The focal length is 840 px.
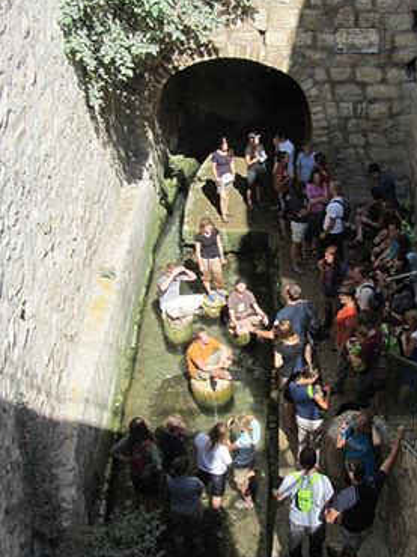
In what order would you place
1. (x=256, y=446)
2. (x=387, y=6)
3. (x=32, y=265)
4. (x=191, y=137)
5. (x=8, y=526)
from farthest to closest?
(x=191, y=137) > (x=387, y=6) > (x=256, y=446) > (x=32, y=265) > (x=8, y=526)

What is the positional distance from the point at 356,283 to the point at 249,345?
1969mm

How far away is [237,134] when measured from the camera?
1627cm

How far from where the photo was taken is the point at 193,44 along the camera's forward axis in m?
11.5

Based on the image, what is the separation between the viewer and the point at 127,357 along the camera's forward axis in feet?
32.9

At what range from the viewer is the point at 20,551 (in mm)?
6134

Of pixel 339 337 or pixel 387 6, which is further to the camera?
pixel 387 6

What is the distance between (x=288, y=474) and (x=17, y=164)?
3.39 m

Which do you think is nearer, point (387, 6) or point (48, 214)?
point (48, 214)

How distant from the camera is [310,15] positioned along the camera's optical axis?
11.2 metres

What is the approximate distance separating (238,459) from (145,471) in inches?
34.2

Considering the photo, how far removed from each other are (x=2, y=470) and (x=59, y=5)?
509 centimetres

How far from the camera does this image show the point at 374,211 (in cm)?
1075

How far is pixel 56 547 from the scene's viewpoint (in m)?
6.55

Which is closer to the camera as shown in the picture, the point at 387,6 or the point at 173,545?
the point at 173,545

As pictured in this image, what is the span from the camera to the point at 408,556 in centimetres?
606

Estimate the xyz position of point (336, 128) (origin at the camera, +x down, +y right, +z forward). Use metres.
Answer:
(-2.16, 1.84, 12.00)

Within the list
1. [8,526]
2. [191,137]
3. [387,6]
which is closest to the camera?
[8,526]

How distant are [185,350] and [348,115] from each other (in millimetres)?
4246

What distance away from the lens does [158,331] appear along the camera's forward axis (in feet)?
35.0

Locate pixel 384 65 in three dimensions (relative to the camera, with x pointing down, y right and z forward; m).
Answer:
(-2.95, 2.44, 11.48)

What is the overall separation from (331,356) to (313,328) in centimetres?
42

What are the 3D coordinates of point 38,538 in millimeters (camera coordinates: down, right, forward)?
(1992, -1300, 6534)
